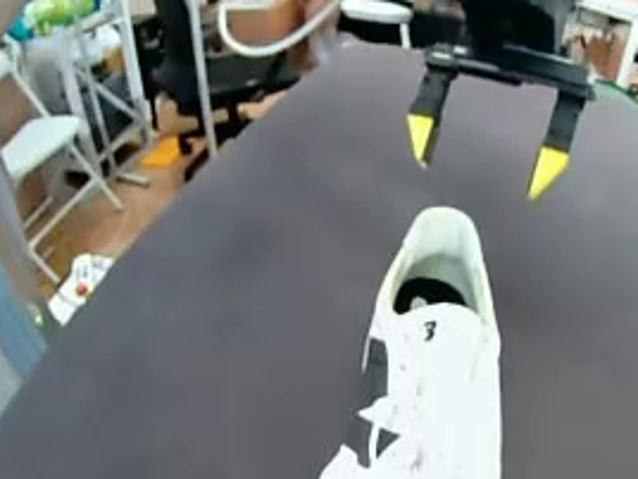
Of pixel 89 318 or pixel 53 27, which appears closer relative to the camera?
pixel 89 318

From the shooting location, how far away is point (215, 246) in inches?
19.78

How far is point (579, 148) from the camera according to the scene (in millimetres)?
663

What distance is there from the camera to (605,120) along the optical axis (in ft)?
2.486

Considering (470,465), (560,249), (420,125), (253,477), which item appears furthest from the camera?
(560,249)

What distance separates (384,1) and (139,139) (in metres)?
1.813

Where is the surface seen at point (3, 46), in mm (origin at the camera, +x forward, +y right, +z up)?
(1647, -1270, 863)

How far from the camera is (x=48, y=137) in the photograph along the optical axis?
155.5 cm

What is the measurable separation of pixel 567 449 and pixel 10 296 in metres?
0.727

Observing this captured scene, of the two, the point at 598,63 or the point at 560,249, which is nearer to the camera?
the point at 560,249

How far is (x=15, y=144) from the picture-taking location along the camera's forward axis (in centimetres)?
157.5

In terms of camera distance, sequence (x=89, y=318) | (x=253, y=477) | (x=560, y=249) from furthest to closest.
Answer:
(x=560, y=249), (x=89, y=318), (x=253, y=477)

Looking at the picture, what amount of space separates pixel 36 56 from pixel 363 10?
1.867m

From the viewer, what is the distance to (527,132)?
2.274 ft

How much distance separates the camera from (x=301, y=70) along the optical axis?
1877 mm

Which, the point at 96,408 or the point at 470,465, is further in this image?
the point at 96,408

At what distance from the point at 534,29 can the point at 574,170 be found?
0.352 m

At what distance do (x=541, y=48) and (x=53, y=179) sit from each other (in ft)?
6.889

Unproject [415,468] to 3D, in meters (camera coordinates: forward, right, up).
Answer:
(0.231, 0.048, -0.114)

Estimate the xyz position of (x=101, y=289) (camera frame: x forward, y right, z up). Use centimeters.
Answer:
(46.5, -21.6, -4.0)

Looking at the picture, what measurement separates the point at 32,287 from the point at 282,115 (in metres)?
0.481

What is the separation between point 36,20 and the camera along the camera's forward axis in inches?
64.24

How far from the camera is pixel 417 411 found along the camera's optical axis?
0.250m
